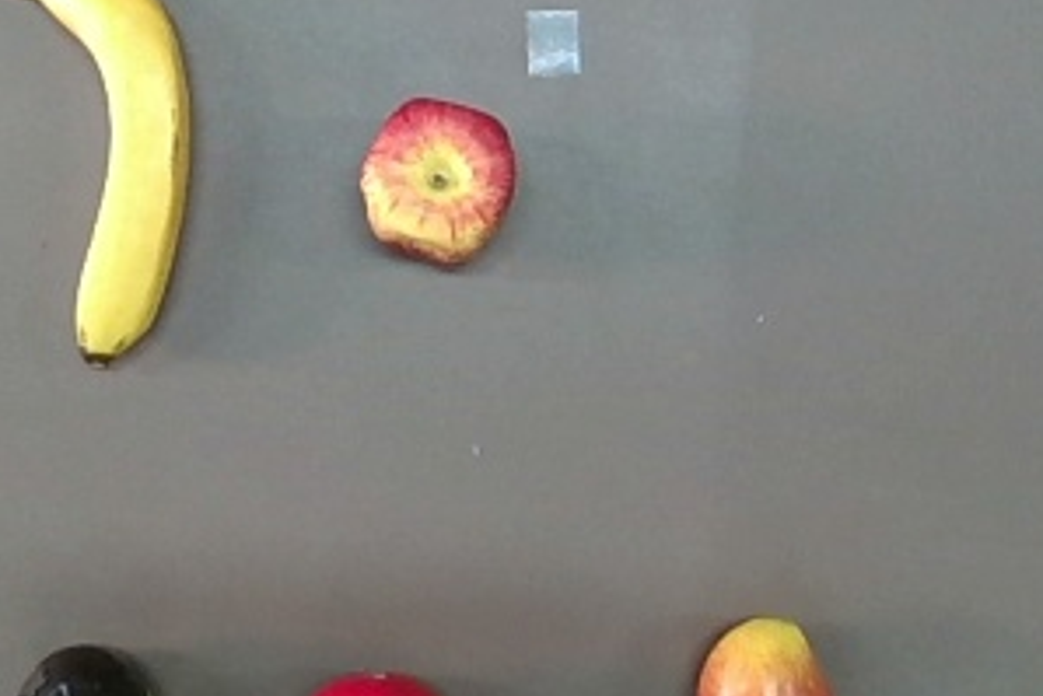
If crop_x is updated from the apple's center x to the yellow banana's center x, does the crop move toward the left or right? left
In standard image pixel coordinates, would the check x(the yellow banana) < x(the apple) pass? yes
